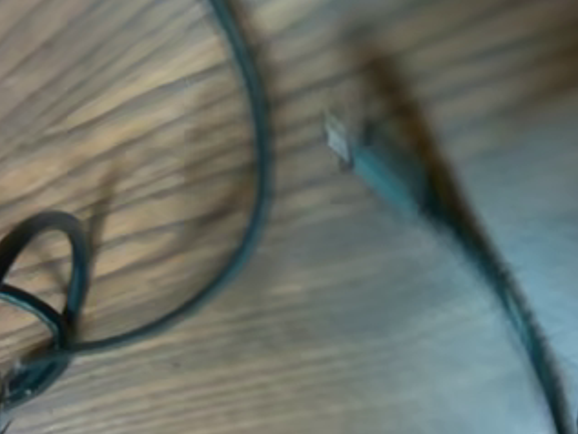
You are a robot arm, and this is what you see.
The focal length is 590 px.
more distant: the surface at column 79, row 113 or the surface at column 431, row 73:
The surface at column 79, row 113
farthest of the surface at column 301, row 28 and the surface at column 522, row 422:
The surface at column 522, row 422
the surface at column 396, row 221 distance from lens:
149 mm
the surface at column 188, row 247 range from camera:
170 mm
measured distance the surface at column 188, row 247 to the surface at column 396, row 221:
60 mm
